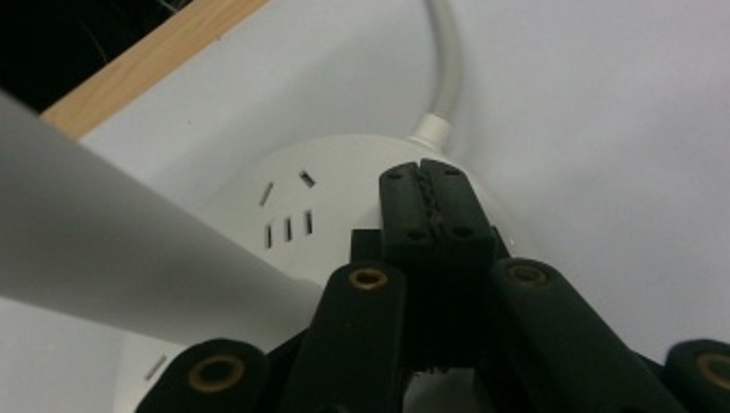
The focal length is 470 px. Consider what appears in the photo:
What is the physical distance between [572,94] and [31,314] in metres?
0.243

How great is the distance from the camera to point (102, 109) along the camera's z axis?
0.963 feet

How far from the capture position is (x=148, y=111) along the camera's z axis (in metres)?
0.244

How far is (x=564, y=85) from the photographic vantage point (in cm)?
14.9

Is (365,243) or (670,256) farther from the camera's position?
(670,256)

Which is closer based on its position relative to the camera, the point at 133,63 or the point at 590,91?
the point at 590,91

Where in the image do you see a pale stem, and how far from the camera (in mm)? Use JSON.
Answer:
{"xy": [46, 243], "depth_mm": 60}

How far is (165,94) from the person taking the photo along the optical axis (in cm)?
24.4

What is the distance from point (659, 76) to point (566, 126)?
0.030 meters

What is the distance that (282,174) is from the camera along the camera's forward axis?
140mm

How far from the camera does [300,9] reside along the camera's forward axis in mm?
228

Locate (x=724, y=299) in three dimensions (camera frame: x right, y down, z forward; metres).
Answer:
(0.083, 0.022, 0.107)

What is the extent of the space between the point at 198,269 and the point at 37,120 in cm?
3.3

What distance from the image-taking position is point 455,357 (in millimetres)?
81

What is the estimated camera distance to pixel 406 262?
0.254 feet

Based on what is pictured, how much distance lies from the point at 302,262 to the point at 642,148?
0.100 metres

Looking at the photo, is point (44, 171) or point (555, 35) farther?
point (555, 35)

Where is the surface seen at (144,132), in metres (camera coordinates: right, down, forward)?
(-0.110, -0.037, 0.235)
